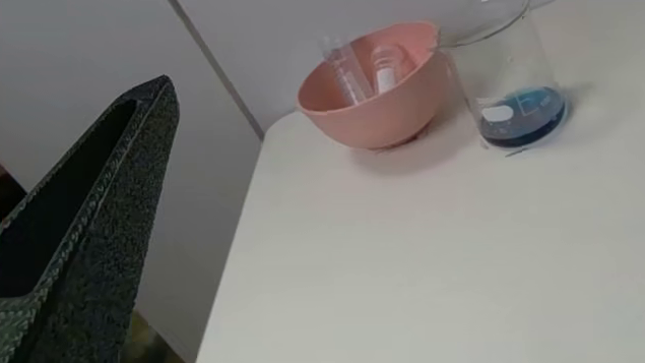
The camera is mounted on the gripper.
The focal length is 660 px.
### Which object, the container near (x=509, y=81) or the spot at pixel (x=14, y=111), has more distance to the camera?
It would be the spot at pixel (x=14, y=111).

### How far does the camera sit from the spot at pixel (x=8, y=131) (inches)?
The depth is 36.4in.

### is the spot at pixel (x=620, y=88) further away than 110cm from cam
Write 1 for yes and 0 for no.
0

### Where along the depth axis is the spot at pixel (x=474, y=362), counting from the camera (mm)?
I'd estimate 382mm.

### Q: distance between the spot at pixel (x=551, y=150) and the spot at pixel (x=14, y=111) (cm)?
I get 70.9cm.

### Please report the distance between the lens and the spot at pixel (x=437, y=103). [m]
Maybe 0.577m.

